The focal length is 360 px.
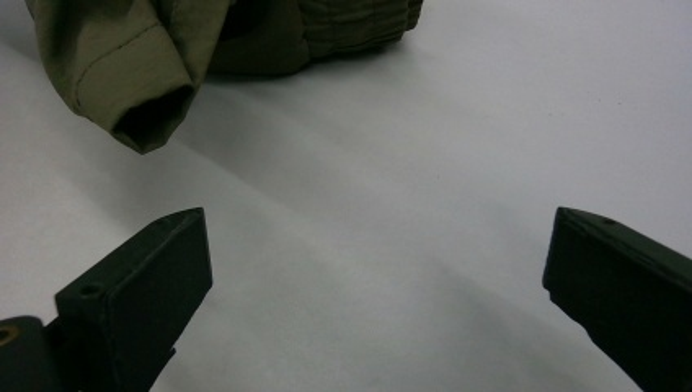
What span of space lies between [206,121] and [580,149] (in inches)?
6.51

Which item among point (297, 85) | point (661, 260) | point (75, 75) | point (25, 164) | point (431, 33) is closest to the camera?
point (661, 260)

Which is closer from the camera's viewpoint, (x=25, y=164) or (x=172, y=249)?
(x=172, y=249)

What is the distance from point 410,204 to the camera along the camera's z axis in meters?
0.134

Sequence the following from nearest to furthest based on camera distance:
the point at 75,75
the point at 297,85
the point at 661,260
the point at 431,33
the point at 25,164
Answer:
the point at 661,260, the point at 75,75, the point at 25,164, the point at 297,85, the point at 431,33

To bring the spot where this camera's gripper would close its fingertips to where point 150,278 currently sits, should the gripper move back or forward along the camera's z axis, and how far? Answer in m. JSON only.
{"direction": "back", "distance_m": 0.049}

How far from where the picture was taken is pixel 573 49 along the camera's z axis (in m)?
0.207

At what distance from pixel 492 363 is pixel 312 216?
0.073m

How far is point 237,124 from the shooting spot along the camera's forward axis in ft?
0.494

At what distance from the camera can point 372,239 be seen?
124 millimetres

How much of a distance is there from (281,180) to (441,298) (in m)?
0.071

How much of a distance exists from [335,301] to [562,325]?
0.072m

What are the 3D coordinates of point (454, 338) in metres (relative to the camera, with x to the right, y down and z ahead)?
(0.033, 0.043, 0.106)

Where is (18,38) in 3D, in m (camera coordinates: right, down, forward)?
(-0.160, -0.077, 0.173)

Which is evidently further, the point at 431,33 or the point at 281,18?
the point at 431,33

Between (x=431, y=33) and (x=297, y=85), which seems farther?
(x=431, y=33)

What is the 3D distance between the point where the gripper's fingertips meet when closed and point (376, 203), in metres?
0.021

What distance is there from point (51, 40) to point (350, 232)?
105mm

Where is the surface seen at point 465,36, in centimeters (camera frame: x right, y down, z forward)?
(7.0, -9.3, 20.6)

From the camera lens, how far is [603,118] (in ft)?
0.567

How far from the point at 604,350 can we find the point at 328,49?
0.153 m

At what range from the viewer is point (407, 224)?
128 millimetres

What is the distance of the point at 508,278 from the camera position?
0.119 m

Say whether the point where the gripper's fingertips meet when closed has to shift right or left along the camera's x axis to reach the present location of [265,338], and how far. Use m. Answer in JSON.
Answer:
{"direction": "left", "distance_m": 0.032}

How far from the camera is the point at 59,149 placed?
13.6 cm

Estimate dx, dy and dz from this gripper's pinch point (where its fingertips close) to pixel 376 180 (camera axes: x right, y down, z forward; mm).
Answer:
(3, -12, 27)

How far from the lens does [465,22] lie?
216 millimetres
